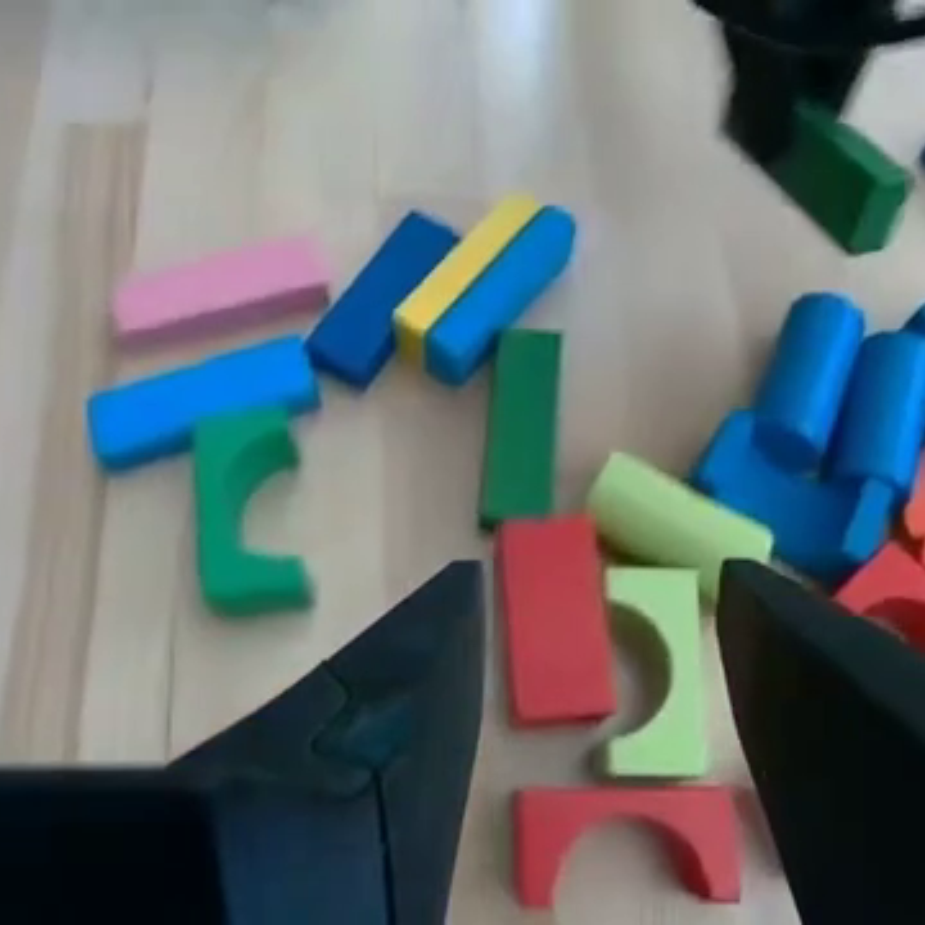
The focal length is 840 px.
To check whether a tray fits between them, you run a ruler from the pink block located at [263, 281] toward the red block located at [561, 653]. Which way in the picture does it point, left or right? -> Right.
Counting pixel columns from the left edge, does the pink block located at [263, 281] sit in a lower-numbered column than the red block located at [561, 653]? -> Yes.
